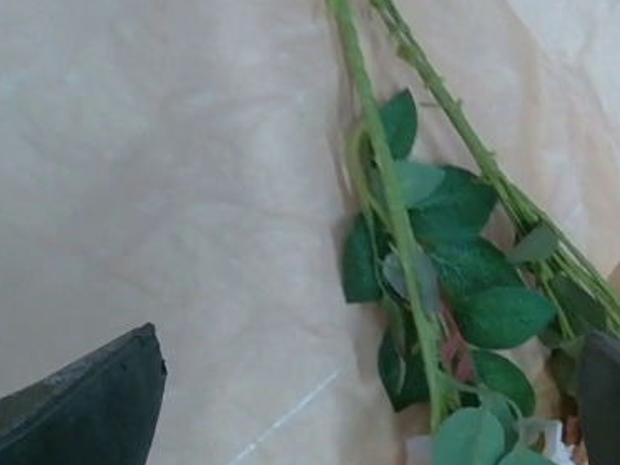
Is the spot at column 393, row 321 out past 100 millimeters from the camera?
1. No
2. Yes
2.
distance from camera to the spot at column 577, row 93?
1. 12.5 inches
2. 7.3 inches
1.
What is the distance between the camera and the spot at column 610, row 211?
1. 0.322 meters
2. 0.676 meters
1.
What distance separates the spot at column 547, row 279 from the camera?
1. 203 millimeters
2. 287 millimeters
2.
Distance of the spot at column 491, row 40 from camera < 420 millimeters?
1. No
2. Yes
2.
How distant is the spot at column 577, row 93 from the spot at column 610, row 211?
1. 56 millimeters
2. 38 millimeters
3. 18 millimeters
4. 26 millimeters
1.
